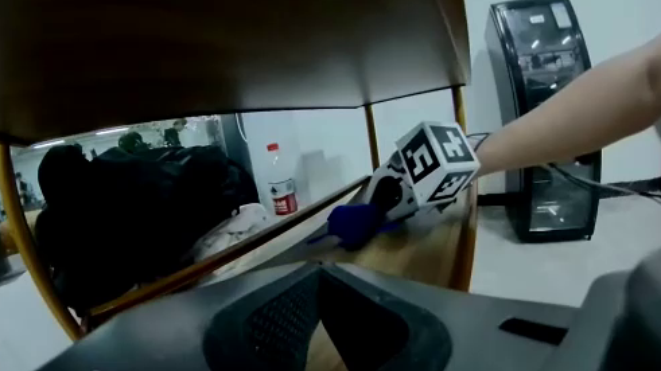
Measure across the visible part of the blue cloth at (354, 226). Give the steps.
Actual size ≈ 8.7 cm
Edge pixels: (327, 226), (381, 226)
Size in pixels = 381 - 327 = 54 px
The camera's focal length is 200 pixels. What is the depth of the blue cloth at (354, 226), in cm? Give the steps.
Distance = focal length * actual size / size in pixels = 200 * 8.7 / 54 = 32.2 cm
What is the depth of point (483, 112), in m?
0.94
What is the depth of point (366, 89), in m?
0.29
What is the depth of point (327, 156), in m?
0.61
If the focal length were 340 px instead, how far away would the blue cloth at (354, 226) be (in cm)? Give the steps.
Distance = focal length * actual size / size in pixels = 340 * 8.7 / 54 = 54.8 cm
